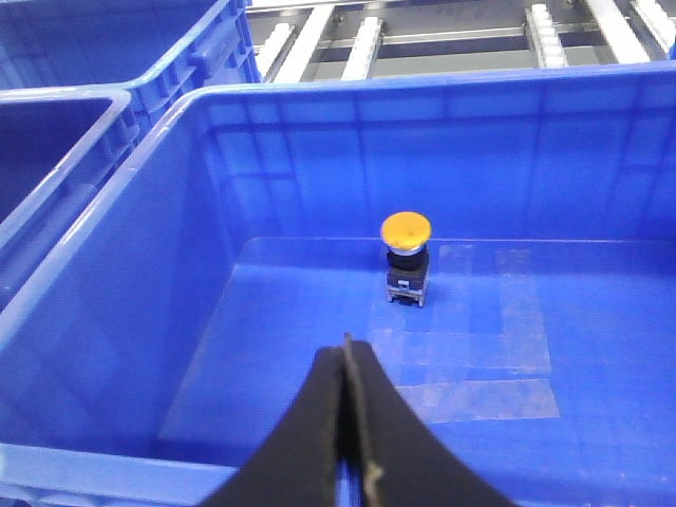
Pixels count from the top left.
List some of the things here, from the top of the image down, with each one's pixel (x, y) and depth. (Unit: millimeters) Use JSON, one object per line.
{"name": "blue plastic bin", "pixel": [157, 51], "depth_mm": 763}
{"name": "blue plastic bin", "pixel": [58, 148], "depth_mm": 490}
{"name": "blue plastic bin", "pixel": [504, 245], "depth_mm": 474}

